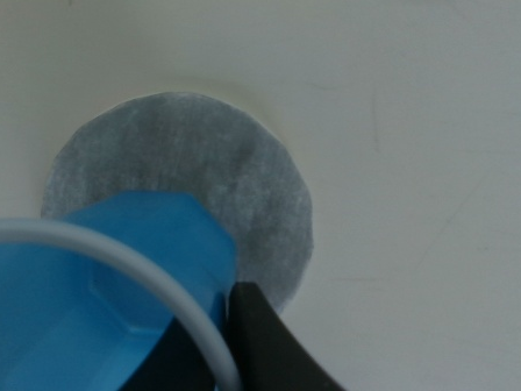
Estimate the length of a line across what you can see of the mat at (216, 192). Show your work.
Real span ~ 8.6 cm
Opposite edges: (72, 135), (312, 231)
Span in pixels = sqrt((312 - 72)**2 + (231 - 135)**2) = 258 px
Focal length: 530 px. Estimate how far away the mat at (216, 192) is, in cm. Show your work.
Depth = focal length * real span / span in pixels = 530 * 8.6 / 258 = 17.7 cm
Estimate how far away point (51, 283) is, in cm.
17.3
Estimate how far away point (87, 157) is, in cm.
17.6
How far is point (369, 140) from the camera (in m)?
0.172
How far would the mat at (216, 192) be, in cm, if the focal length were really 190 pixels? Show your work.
Depth = focal length * real span / span in pixels = 190 * 8.6 / 258 = 6.3 cm
